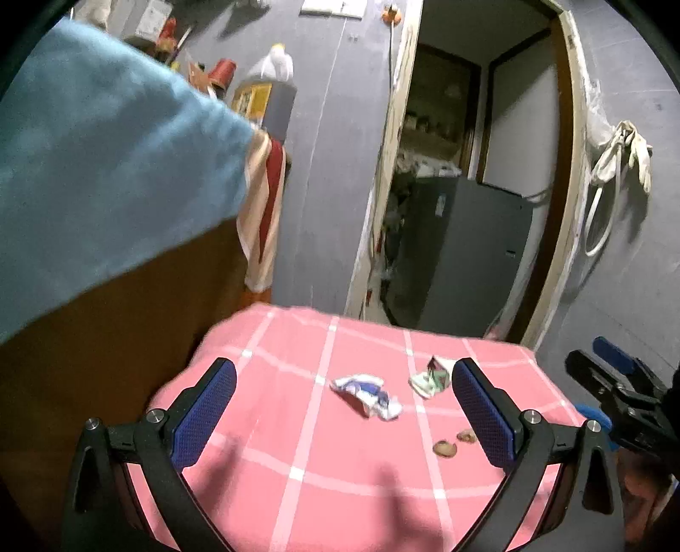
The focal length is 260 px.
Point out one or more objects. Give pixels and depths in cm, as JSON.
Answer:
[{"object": "green wrapper", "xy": [429, 378], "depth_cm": 28.7}, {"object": "pink checked cloth", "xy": [298, 446], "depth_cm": 16.2}, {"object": "blue-white wrapper", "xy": [366, 396], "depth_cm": 20.9}]

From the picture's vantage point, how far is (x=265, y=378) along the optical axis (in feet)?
0.684

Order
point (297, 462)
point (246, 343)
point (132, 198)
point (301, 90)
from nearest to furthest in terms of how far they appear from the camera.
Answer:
point (132, 198)
point (297, 462)
point (246, 343)
point (301, 90)

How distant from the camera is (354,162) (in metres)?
0.579

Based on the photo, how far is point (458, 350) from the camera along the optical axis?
360 millimetres

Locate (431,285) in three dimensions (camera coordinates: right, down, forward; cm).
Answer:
(38.7, -0.5, 107.9)

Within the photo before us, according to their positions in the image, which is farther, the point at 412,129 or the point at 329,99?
the point at 412,129

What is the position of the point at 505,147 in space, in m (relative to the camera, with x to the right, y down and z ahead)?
(1.054, -0.892, 1.258)

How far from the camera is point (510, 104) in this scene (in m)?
1.124

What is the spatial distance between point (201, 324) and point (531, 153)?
63.13 inches

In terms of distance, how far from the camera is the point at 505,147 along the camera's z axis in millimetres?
1252

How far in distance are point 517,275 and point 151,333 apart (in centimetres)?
140.8

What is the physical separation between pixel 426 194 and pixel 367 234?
29.38 inches

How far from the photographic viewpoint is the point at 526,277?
1029 millimetres

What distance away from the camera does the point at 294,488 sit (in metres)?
0.128

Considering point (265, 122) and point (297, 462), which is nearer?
point (297, 462)

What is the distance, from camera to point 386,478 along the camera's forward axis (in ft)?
0.495

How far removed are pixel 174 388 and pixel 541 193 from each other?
4.858 feet
